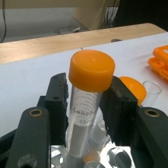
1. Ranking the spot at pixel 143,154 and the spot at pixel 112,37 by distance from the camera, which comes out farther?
the spot at pixel 112,37
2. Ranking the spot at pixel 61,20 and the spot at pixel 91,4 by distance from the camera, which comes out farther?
the spot at pixel 61,20
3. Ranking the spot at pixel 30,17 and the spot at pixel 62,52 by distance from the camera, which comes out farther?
the spot at pixel 30,17
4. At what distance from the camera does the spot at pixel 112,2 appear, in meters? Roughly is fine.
1.8 m
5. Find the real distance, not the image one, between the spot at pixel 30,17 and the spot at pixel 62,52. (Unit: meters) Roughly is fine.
2.0 m
